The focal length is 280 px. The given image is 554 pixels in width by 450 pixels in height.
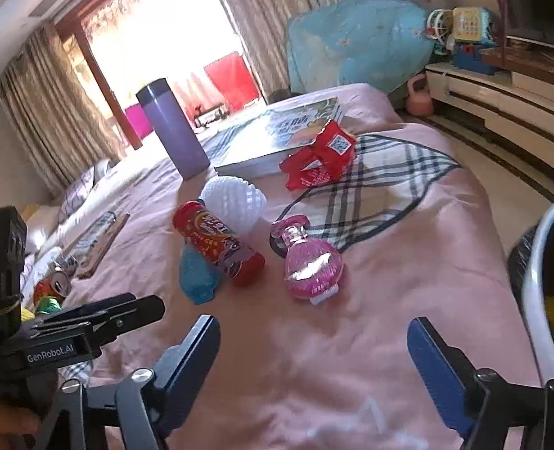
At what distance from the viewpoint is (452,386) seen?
6.1 cm

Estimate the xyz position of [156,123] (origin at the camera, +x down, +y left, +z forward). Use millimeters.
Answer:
(-165, 198, 399)

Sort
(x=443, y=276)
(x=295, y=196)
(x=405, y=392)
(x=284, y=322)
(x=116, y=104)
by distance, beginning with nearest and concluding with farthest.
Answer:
(x=405, y=392) < (x=443, y=276) < (x=284, y=322) < (x=295, y=196) < (x=116, y=104)

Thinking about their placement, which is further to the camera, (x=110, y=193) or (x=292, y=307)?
(x=110, y=193)

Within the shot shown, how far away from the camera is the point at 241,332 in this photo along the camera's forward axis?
17.6cm

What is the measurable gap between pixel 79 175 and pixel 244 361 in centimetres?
237.6

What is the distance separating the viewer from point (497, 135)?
2.714ft

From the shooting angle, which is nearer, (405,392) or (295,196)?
(405,392)

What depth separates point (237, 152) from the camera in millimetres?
369

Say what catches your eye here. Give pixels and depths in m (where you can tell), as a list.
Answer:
- white foam net [235,200]
- crumpled red wrapper [320,155]: 0.243 m
- drink can [52,290]
- white bin [541,295]: 0.082 m
- pink brush [311,268]: 0.176 m
- red snack tube [217,241]: 0.211 m

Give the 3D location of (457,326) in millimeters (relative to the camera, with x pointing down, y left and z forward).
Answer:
(49, -87, 107)

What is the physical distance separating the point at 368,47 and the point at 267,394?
5.054ft

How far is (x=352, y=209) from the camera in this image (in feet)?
0.71

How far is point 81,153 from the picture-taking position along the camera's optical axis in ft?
5.78

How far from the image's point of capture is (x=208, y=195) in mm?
255

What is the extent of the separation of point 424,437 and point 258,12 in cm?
218.6

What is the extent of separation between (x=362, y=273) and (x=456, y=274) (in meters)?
0.06

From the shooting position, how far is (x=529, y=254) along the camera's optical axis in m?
0.12
